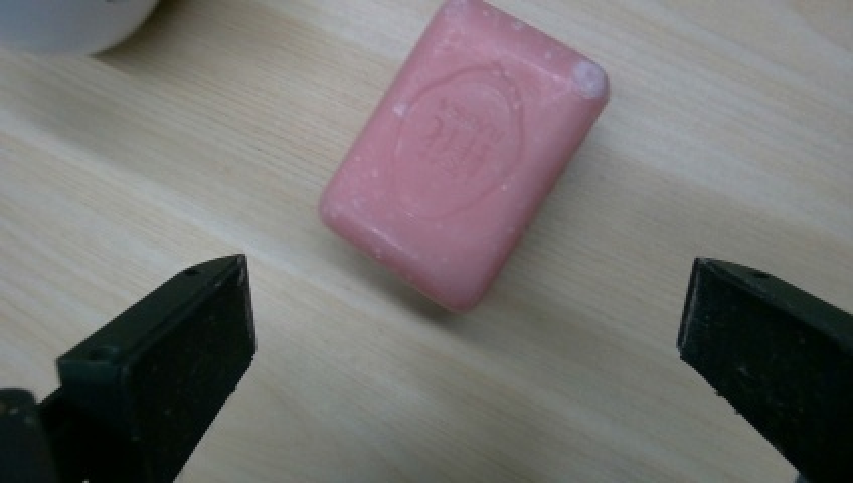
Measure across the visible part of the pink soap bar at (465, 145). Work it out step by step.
Actual size ≈ 7.3 cm
Edge pixels: (388, 266), (538, 32)
Size in the image = sqrt((538 - 388)^2 + (266 - 32)^2) = 278 px
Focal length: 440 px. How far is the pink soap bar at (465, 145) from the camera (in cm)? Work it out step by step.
Depth = focal length * actual size / size in the image = 440 * 7.3 / 278 = 11.6 cm
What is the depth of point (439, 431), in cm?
14.1
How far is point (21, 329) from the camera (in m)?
0.16
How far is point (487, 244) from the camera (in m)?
0.11
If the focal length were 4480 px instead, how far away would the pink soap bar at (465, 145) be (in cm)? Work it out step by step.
Depth = focal length * actual size / size in the image = 4480 * 7.3 / 278 = 117.6 cm
